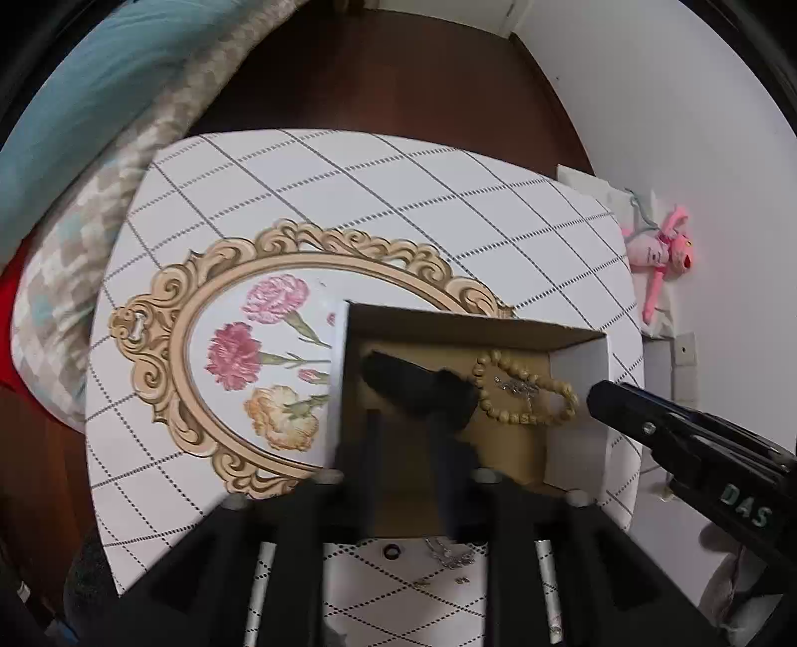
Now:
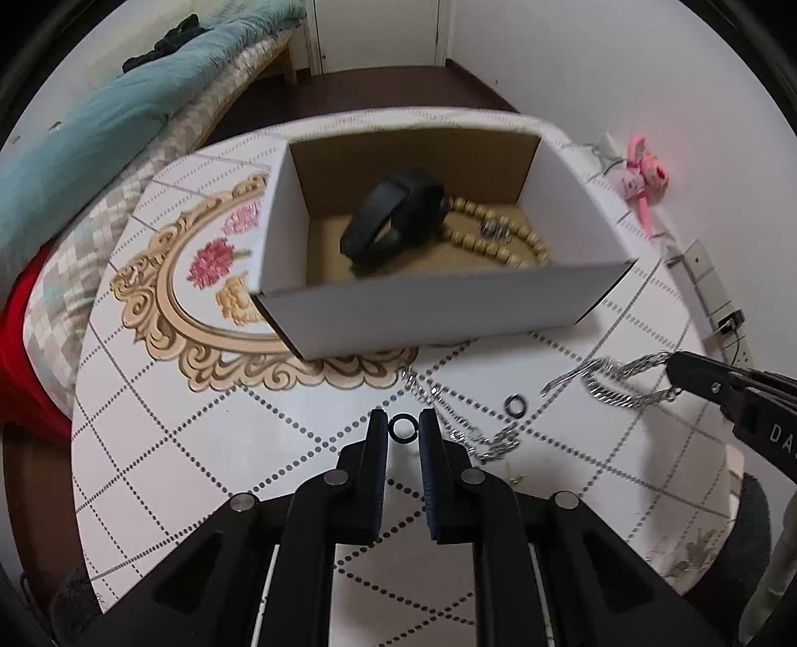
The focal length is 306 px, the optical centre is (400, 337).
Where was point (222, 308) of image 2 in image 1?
[253, 423]
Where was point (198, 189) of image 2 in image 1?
[211, 216]
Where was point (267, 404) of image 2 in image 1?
hidden
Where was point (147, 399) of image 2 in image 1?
[180, 484]
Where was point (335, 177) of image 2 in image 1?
[391, 326]
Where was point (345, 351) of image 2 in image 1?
hidden
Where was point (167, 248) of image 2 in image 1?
[176, 305]
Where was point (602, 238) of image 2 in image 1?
[593, 466]
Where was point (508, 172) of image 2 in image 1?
[556, 343]
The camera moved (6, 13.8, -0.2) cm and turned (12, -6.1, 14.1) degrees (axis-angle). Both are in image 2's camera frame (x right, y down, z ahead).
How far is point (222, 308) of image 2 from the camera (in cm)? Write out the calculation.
Same point in image 1: (253, 423)
Lens distortion: too large to triangulate
Depth ≈ 18.0 cm
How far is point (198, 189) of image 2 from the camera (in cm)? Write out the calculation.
Same point in image 1: (211, 216)
Lens distortion: too large to triangulate
Depth ≈ 23.9 cm
